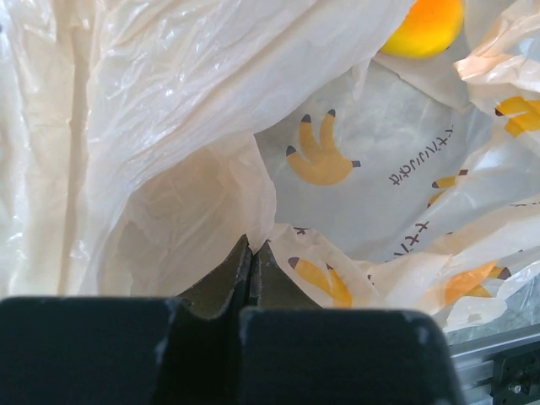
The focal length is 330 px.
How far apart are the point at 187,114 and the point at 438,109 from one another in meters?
0.227

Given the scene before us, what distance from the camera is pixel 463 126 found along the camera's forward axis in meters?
0.287

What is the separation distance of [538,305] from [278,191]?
1.171 ft

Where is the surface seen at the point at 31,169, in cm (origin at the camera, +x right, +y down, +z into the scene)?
(-13.9, -2.1, 19.1)

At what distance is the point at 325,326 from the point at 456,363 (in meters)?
0.405

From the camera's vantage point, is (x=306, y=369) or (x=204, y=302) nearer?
(x=306, y=369)

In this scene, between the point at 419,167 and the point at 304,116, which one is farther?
the point at 419,167

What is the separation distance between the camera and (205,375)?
55 mm

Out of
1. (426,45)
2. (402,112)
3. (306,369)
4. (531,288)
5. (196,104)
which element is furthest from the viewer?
(531,288)

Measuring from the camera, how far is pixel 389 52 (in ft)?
0.828

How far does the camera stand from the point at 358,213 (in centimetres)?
28.2

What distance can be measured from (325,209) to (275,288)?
0.194 meters

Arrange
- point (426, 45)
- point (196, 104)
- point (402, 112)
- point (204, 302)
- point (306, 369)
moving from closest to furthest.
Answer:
point (306, 369) < point (204, 302) < point (196, 104) < point (426, 45) < point (402, 112)

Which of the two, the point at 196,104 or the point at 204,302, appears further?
the point at 196,104

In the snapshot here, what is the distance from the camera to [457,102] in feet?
0.927

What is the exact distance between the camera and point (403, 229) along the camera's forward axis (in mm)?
282

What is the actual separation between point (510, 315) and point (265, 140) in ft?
1.139

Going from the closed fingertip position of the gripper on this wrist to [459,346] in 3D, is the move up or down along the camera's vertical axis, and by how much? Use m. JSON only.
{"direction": "down", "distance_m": 0.134}

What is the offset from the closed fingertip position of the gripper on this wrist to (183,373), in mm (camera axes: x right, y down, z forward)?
(-5, 5, -106)

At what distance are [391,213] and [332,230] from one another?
0.054 metres

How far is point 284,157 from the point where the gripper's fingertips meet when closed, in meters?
0.118

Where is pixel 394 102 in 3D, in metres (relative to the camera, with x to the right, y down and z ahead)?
(0.105, -0.085, 0.274)

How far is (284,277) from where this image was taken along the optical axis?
9.8 centimetres

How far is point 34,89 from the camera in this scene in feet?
0.632

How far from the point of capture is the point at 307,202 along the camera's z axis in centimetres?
26.9

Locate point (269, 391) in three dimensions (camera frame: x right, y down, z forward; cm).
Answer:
(0.0, 1.6, 2.9)

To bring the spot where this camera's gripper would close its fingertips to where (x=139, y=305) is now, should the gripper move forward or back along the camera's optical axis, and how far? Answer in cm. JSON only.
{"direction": "back", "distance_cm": 11.5}
